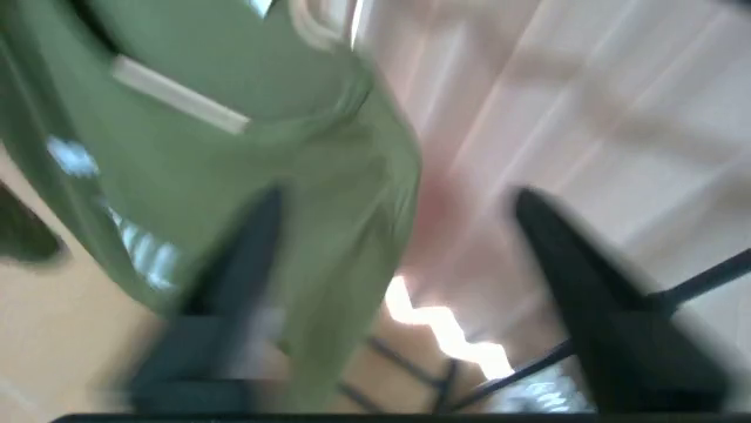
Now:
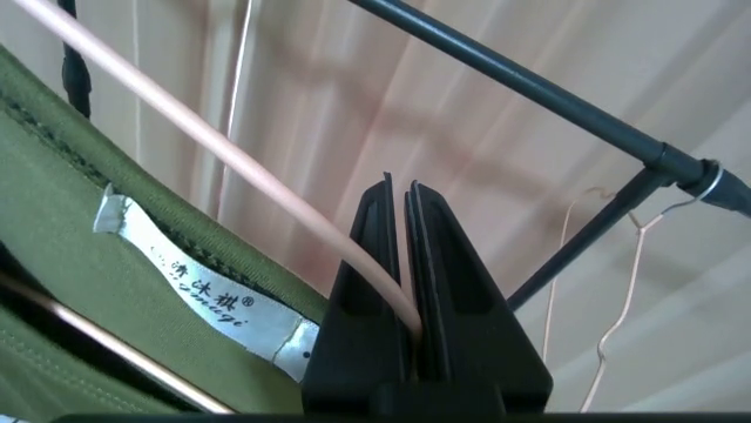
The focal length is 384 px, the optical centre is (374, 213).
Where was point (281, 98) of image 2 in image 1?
[403, 45]
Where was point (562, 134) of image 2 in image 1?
out of view
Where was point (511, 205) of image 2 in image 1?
[671, 172]
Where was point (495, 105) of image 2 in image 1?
[675, 45]
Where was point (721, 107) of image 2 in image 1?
out of view
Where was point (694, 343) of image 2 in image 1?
out of view
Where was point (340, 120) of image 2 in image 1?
[468, 69]
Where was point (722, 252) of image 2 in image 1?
out of view
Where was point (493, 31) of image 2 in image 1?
out of view
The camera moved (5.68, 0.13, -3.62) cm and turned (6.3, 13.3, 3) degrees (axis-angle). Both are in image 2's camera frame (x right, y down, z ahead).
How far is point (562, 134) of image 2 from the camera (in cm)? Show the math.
Same point in image 1: out of view, so can't triangulate
Depth ≈ 63.5 cm
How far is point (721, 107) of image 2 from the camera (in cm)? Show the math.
Same point in image 1: out of view, so can't triangulate
Depth ≈ 54.7 cm
